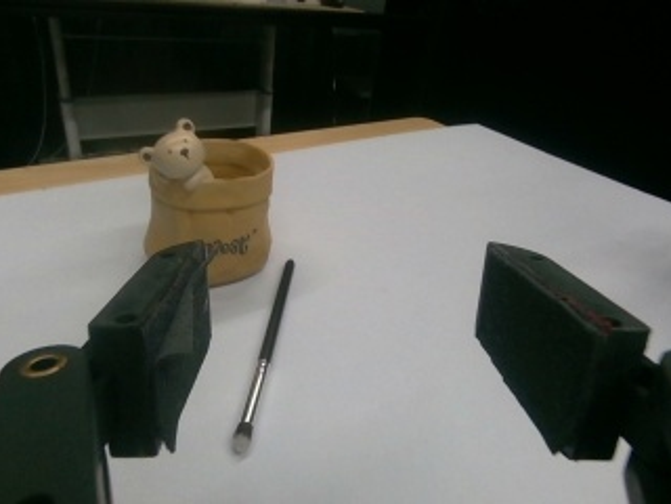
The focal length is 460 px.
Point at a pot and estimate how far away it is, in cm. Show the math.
Position in the image: (212, 208)
Edge pixels: (151, 200), (269, 206)
Size in the image = sqrt((269 - 151)^2 + (206 - 200)^2) = 118 px
Actual size ≈ 7.2 cm
Distance = focal length * actual size / size in the image = 460 * 7.2 / 118 = 28.1 cm
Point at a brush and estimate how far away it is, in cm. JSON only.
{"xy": [267, 351], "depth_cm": 25.5}
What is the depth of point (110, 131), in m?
1.64
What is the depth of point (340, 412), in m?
0.23
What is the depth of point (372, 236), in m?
0.39
